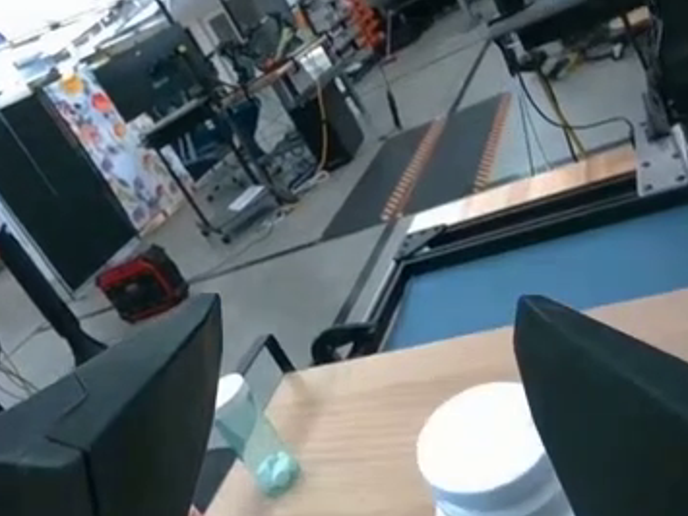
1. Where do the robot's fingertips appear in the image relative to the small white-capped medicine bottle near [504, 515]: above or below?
above
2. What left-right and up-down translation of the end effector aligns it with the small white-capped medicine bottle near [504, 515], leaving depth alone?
4.8 centimetres right, 9.8 centimetres down
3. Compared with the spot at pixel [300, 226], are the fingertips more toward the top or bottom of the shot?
bottom
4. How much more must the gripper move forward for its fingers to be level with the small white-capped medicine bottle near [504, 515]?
about 5.2 centimetres
